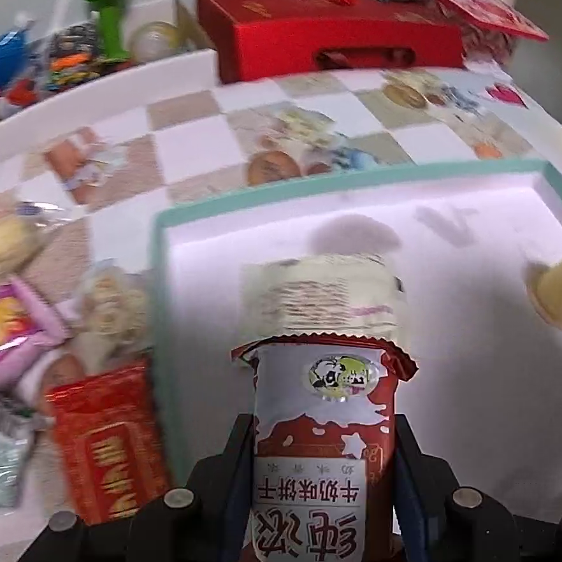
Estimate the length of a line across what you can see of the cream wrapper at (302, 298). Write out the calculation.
Physical size ≈ 8.7 cm
Opposite edges: (242, 297), (405, 302)
Size in the image = √((405 − 242)² + (302 − 297)²) = 163 px
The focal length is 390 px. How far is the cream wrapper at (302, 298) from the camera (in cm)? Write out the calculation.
Distance from the camera = focal length × physical size / size in the image = 390 × 8.7 / 163 = 20.8 cm
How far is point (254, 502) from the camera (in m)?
0.10
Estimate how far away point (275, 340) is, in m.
0.11
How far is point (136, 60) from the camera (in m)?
0.34
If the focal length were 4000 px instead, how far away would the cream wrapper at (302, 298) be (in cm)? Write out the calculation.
Distance from the camera = focal length × physical size / size in the image = 4000 × 8.7 / 163 = 213.5 cm
